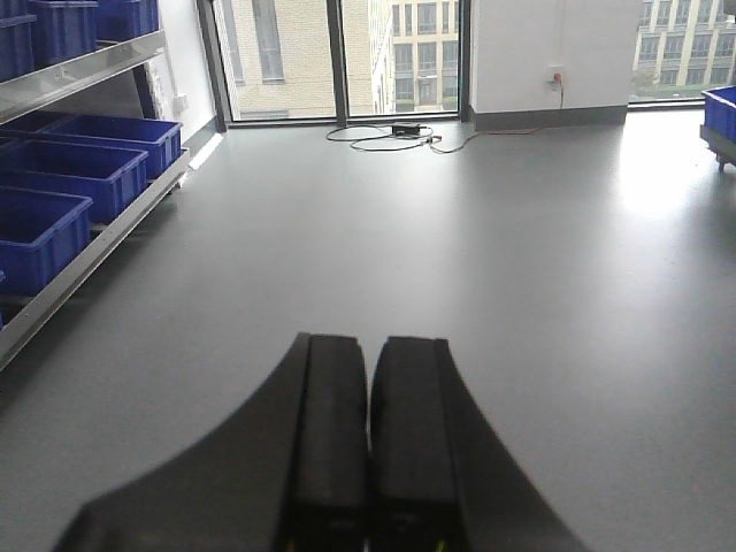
Question: Tell me whether point [696, 220] is closer to the camera than point [87, 401]. Yes or no?
Answer: No

Question: From the camera, how far is point [557, 93]?
Answer: 3.4 m

Question: What's the range from the camera to point [569, 50]?
Answer: 3.3 m

